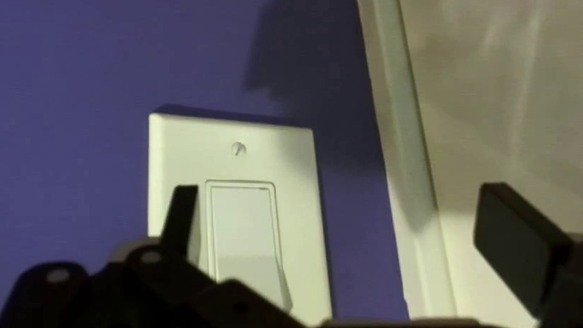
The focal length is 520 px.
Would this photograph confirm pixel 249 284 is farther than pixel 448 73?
No

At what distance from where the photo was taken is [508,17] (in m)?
0.221

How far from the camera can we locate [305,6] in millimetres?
271

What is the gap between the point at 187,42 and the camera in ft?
0.772

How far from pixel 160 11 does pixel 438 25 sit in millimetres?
132

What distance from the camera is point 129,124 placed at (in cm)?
21.5

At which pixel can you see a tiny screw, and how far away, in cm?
(239, 149), 23.2 cm

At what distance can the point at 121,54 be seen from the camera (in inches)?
8.66

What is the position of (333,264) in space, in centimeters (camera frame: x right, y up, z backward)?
(1.8, -4.6, -24.4)

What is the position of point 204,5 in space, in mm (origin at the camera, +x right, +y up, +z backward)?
(-41, 76, -244)

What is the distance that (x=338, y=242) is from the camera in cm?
24.8

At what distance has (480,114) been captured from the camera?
0.235 metres

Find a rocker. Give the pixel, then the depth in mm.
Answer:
[245, 234], 223 mm

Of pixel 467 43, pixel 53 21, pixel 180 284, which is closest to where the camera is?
pixel 180 284

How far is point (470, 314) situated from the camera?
0.241m

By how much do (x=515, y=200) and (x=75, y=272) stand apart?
115 millimetres

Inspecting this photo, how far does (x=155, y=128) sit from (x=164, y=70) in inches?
1.12

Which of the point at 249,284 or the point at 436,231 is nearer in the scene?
the point at 249,284

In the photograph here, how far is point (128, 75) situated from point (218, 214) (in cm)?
7.1
